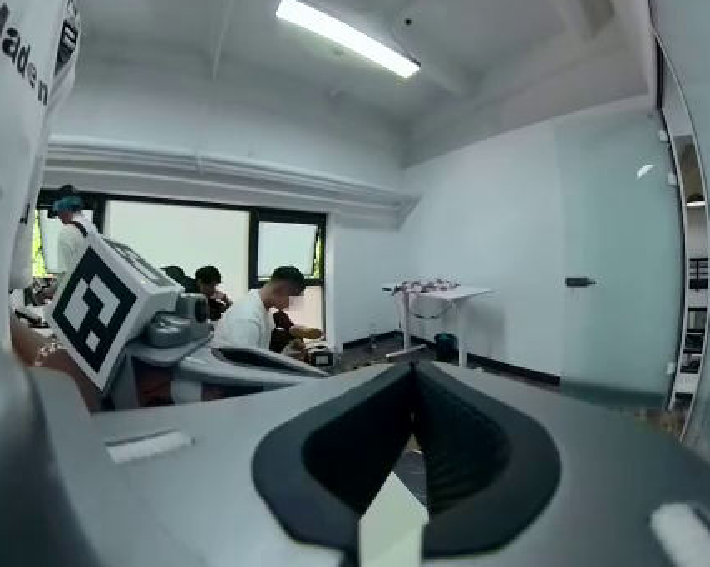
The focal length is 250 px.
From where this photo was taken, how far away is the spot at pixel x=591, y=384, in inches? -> 55.0
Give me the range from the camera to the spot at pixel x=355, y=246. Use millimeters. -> 3288
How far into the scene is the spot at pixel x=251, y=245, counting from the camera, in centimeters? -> 292.3
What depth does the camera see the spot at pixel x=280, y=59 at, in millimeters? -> 2074
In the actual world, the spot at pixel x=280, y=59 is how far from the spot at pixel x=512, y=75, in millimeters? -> 2523
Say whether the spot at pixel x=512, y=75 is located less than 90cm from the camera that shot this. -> no
